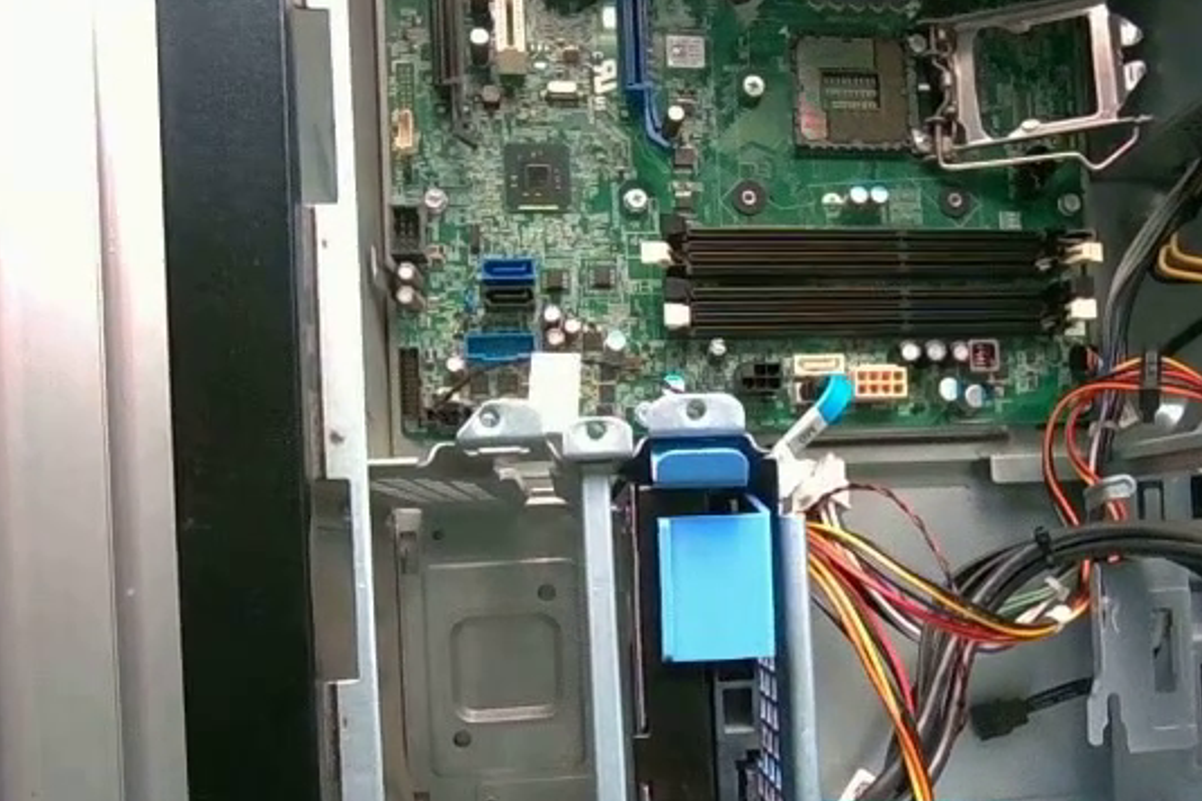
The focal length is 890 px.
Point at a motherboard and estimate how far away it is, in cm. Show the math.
Location: (669, 178)
Edge pixels: (389, 207), (1082, 200)
Span in pixels = √((1082 − 389)² + (207 − 200)²) = 693 px
True span ≈ 24.0 cm
Distance from the camera = focal length × true span / span in pixels = 890 × 24.0 / 693 = 30.8 cm
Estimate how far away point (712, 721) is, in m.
0.16
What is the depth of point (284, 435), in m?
0.13
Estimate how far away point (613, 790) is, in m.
0.16
